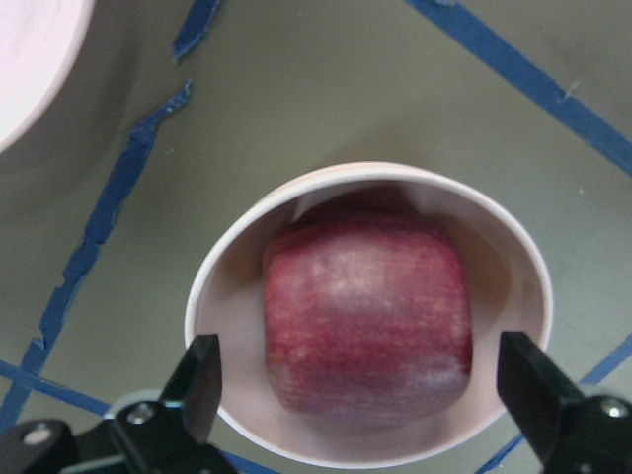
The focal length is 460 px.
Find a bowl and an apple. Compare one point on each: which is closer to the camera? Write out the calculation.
Bowl: at (510, 290), depth ≈ 15.8 cm
Apple: at (367, 303), depth ≈ 13.2 cm
Depths: 13.2 < 15.8
Closer to the camera: apple
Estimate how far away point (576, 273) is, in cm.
20.6
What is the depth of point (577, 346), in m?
0.22
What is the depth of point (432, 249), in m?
0.14
